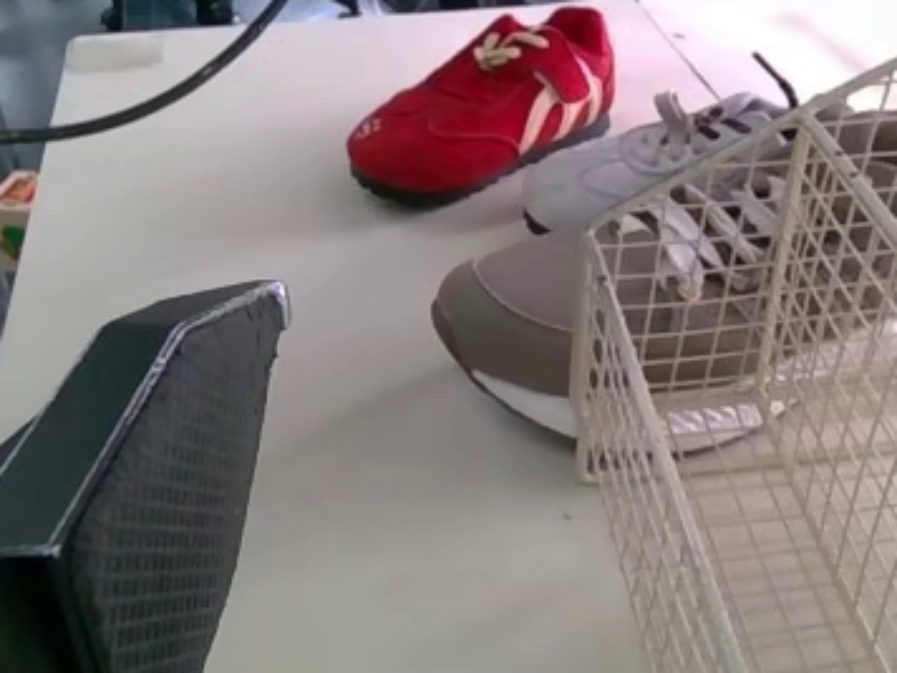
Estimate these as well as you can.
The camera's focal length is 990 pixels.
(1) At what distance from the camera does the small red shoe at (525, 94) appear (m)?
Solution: 0.502 m.
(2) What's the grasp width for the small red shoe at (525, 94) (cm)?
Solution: 6.8 cm.
